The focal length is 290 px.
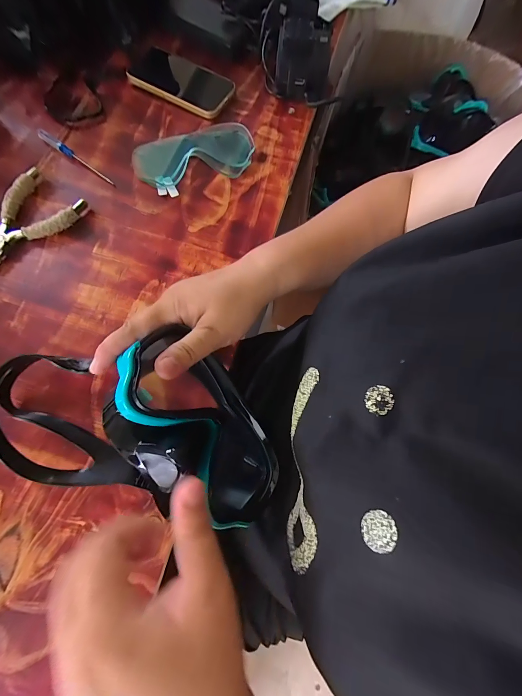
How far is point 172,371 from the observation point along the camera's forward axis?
0.678ft

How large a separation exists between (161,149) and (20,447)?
386mm

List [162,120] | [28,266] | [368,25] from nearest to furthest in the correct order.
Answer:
[28,266] < [162,120] < [368,25]

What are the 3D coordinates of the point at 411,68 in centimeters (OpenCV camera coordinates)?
(37.4, -69.4, 72.5)

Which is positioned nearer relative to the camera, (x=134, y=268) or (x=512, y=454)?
(x=512, y=454)

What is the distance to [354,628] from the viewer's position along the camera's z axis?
5.24 inches

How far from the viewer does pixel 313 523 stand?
6.32 inches

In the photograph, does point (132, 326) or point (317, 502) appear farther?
point (132, 326)

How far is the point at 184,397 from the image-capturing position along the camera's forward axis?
29.7 cm

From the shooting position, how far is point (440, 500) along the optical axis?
13.0 cm

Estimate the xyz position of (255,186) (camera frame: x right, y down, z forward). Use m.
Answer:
(-0.007, -0.210, 0.382)

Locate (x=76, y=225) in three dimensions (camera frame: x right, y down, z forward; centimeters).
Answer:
(-22.6, -15.0, 35.9)

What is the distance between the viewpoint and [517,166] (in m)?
0.177

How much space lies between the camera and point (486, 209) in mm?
164

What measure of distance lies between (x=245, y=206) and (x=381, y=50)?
0.669 m

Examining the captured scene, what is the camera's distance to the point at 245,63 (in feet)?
1.465

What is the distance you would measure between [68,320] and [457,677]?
384 mm

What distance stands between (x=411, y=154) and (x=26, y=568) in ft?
2.986

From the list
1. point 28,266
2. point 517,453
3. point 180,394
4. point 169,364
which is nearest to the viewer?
point 517,453

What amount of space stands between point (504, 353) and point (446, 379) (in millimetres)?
28

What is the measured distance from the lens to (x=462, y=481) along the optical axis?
13.3 cm

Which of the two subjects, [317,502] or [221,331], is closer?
[317,502]

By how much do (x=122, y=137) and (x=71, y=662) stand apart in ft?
1.697
